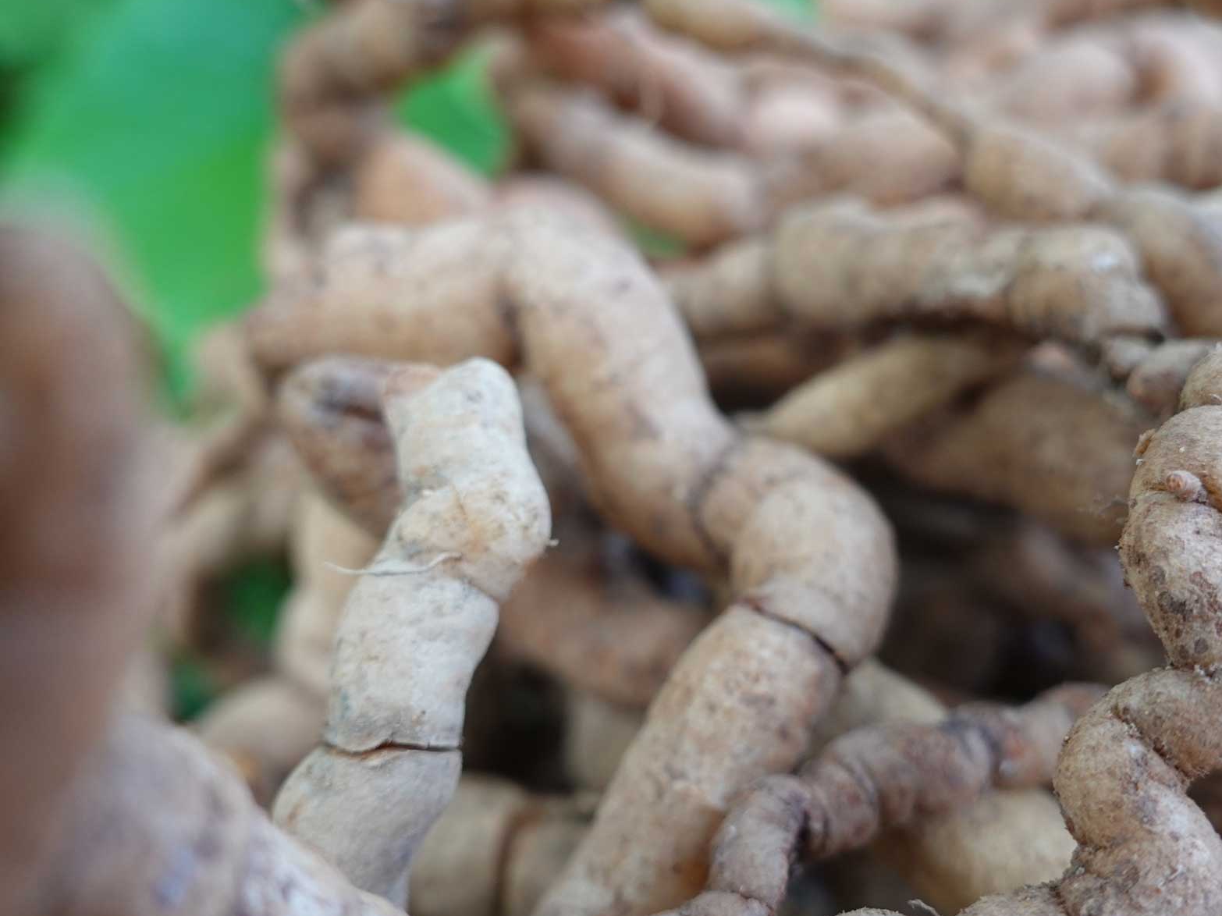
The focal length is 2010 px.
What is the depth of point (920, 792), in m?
0.155
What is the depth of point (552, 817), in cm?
18.2
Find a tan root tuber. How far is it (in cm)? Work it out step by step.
Position in the image: (438, 612)
Edges: (353, 877), (491, 365)
Apparent span = sqrt((491 - 353)^2 + (877 - 365)^2) = 530 px
Real span ≈ 3.8 cm
Depth = focal length * real span / apparent span = 2010 * 3.8 / 530 = 14.4 cm
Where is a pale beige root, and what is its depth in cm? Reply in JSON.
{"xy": [1099, 789], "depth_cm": 13.1}
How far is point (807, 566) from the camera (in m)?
0.163
